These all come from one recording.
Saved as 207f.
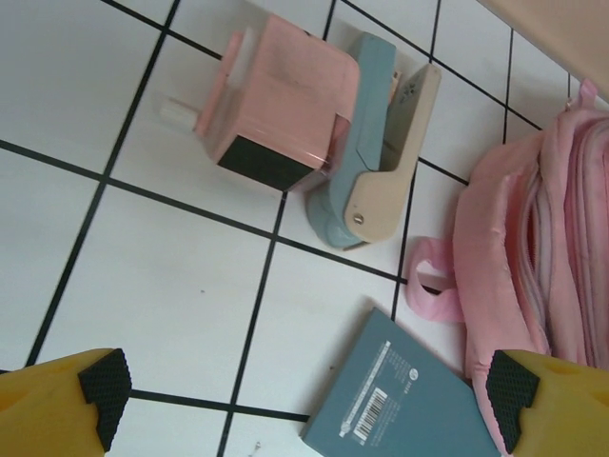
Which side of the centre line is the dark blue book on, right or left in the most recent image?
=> right
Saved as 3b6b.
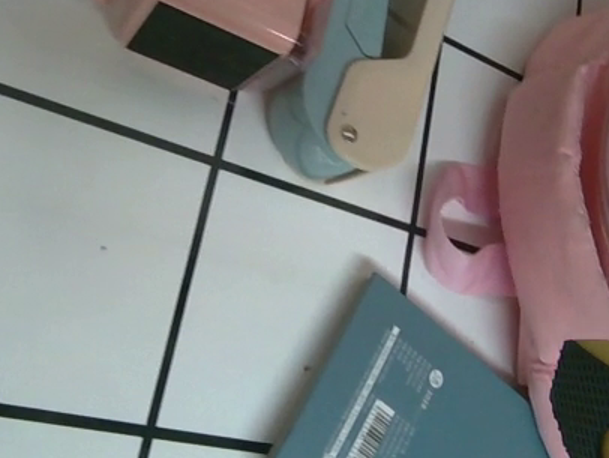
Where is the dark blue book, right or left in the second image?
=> right
